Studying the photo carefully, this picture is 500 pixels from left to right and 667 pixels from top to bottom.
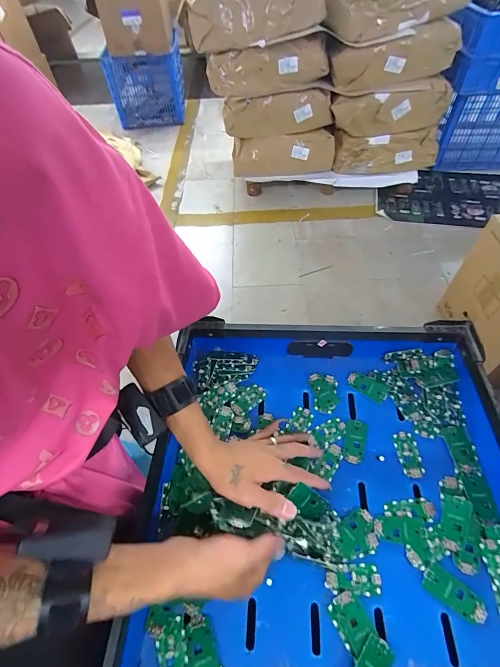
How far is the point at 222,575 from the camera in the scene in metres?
0.31

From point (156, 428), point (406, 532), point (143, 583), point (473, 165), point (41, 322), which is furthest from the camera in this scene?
point (473, 165)

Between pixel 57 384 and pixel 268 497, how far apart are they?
0.25 m

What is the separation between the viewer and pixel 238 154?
1.67 m

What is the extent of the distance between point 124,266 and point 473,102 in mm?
2148

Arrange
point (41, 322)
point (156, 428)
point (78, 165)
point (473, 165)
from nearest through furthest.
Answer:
1. point (78, 165)
2. point (41, 322)
3. point (156, 428)
4. point (473, 165)

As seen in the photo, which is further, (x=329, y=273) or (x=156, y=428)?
(x=329, y=273)

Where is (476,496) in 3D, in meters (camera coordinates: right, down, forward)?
(0.300, 0.215, 0.429)

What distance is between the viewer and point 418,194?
1805mm

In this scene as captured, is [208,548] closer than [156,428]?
Yes

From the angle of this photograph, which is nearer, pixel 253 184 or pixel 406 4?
pixel 406 4

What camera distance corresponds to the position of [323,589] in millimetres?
394

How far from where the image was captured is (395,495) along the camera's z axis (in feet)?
1.46

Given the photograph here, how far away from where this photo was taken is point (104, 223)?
199mm

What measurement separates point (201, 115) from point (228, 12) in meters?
1.27

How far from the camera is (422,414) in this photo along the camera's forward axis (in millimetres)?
498

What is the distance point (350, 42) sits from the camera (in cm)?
134.8

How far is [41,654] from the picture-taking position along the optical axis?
32.8 centimetres

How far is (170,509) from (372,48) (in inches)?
70.43

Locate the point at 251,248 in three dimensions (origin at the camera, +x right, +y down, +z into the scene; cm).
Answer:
(0.9, -40.5, 155.6)

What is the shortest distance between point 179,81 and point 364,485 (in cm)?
271.8

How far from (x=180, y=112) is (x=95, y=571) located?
2832 millimetres

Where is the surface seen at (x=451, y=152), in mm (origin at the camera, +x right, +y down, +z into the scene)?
(1151, -1031, 1848)
